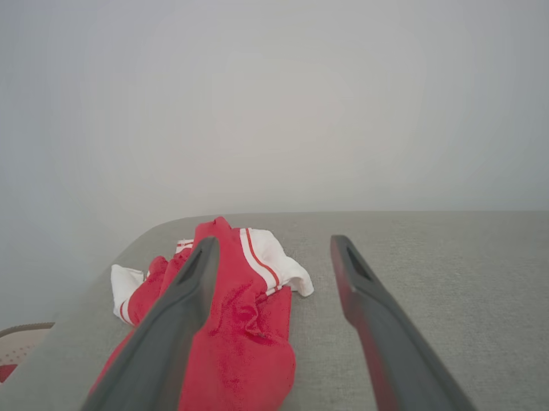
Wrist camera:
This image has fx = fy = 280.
> How far are pixel (428,194) and pixel (225,361) from each other, in m?
0.509 metres
> Pixel (398,316): less than 0.041 metres from camera? Write 1 for yes and 0 for no.
0
> What's the length of the vector from pixel (192,68) to pixel (144,261), in m?
0.335 metres
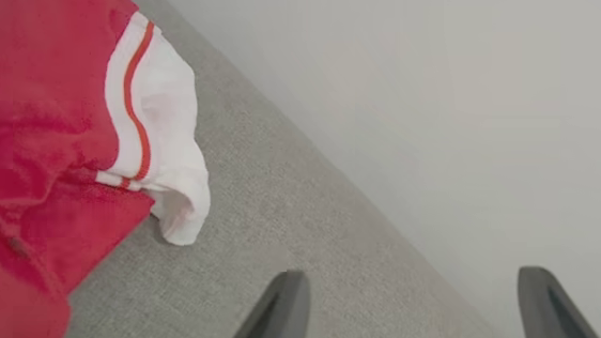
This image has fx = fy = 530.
> How far are pixel (395,302) and pixel (404,316) from each other, in m?
0.012 metres
> Pixel (397,178): less than 1.1 metres from camera? Write 1 for yes and 0 for no.
1
> What's the length of the vector from pixel (329,79) to pixel (242,51), in m?
0.088 metres
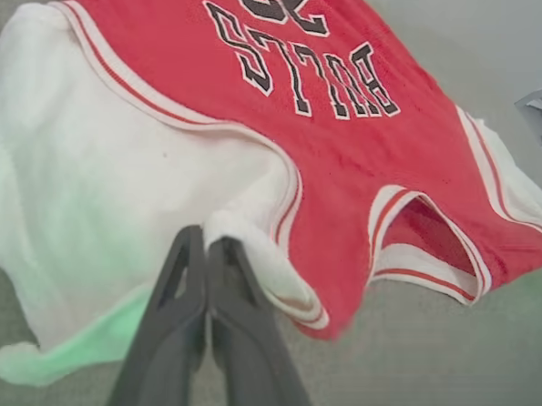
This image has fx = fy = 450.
> How far are pixel (13,187) and pixel (65,288) from each other, in m?
0.039 metres
> Pixel (13,187): less than 0.3 metres from camera? Write 1 for yes and 0 for no.
1
> What's the length of the vector from pixel (230,34) to pixel (390,172), in m?
0.132 metres
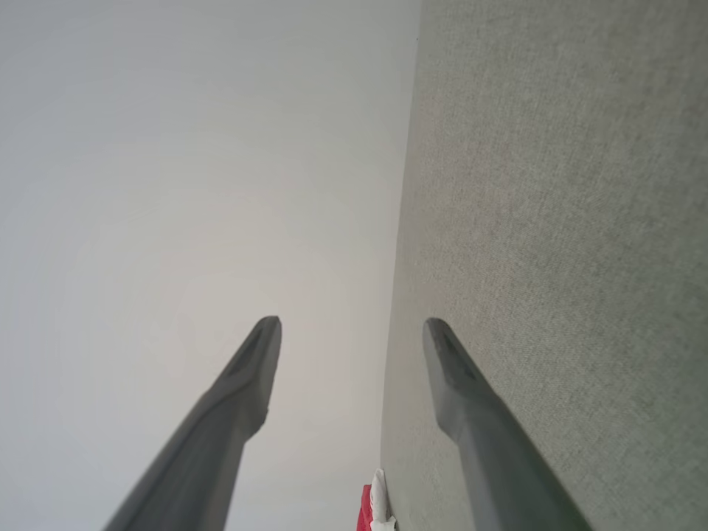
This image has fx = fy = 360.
> How far are pixel (612,433) and pixel (372,35) from each other, in m?
0.484 metres
> Pixel (495,507): less than 0.04 metres from camera? Write 1 for yes and 0 for no.
0
> What's the length of the vector from pixel (58,355) to pixel (495,507), in m?
0.759 metres
